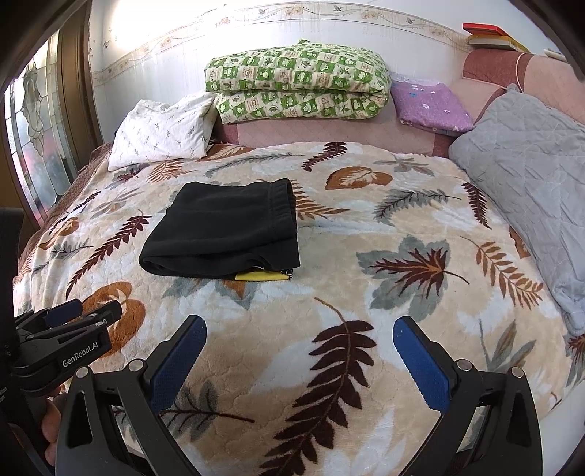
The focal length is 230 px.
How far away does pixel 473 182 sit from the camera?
1.481ft

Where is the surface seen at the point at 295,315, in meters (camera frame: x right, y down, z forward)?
(-0.002, 0.062, 0.214)

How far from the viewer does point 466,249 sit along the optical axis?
0.274 meters

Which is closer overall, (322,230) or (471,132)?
(322,230)

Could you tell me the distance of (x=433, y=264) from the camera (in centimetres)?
25.9

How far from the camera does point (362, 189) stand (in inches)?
16.01

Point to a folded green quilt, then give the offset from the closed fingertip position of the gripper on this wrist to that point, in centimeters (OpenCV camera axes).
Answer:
(296,82), offset (-0.6, -44.6, 30.3)

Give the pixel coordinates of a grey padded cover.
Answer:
(530, 164)

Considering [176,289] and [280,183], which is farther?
[280,183]

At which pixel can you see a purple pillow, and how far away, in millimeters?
(431, 104), 496 millimeters

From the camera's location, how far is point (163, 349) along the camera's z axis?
7.5 centimetres

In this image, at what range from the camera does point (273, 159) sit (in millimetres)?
533

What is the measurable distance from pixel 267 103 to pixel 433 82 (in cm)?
66.2

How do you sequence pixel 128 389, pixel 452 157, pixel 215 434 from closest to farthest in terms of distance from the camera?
pixel 128 389
pixel 215 434
pixel 452 157

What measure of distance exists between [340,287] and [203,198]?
21.3 cm

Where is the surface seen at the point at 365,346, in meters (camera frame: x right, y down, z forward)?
(0.061, 0.085, 0.185)

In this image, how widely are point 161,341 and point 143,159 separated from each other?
605 mm

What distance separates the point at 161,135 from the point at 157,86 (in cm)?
58.3

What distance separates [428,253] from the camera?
274mm

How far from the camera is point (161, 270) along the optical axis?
0.244 meters

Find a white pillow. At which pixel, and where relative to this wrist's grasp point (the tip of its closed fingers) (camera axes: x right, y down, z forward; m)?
(161, 131), offset (-0.406, -0.393, 0.376)
